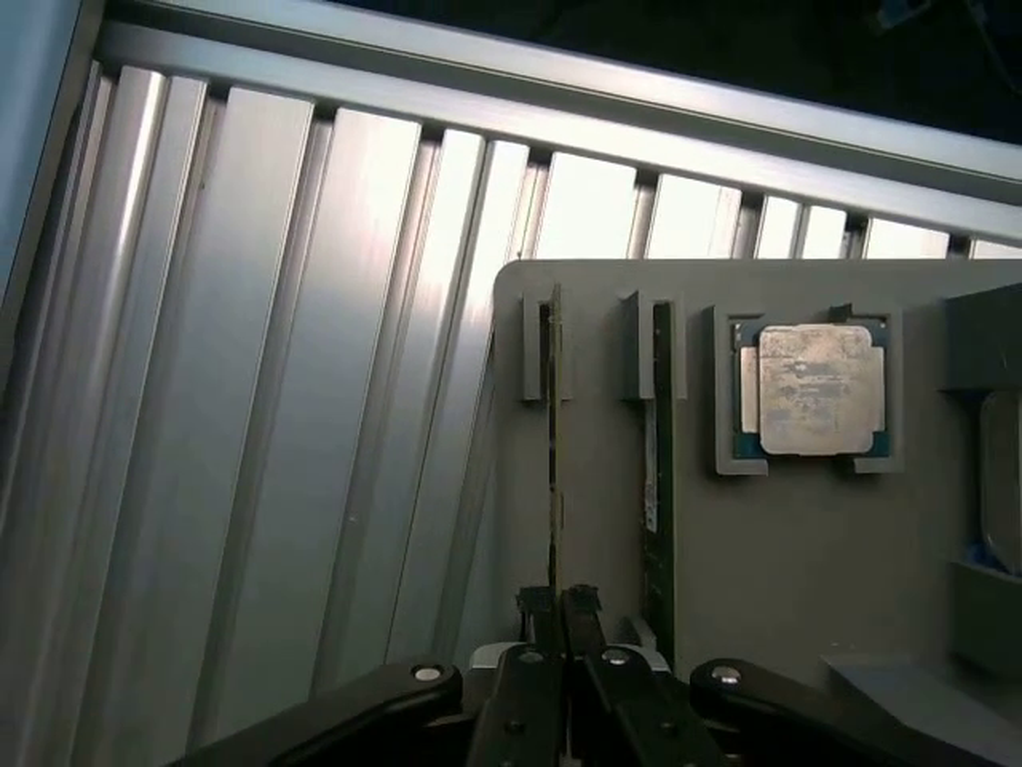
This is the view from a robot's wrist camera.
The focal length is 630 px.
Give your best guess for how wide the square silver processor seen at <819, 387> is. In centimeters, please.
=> 4.3
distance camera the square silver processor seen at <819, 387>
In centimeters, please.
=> 20.8
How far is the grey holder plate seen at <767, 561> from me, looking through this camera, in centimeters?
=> 22.0
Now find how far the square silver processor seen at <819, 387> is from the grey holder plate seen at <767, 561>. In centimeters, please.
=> 6.4
